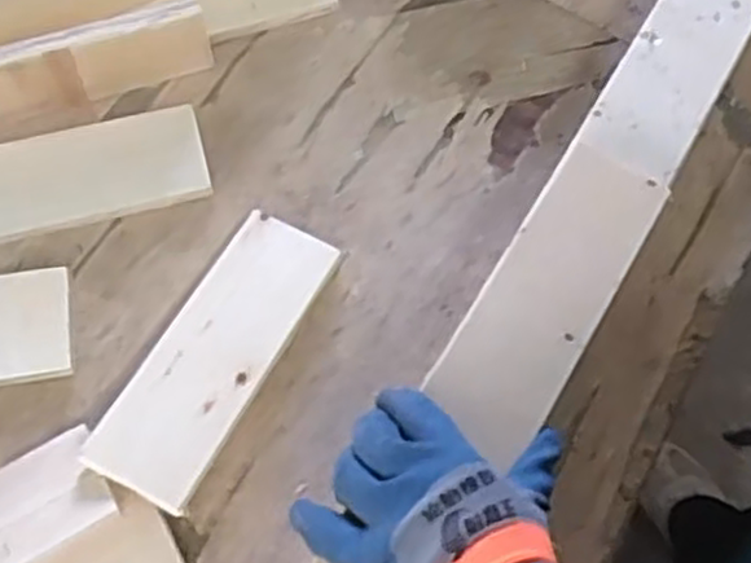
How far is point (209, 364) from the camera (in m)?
0.58
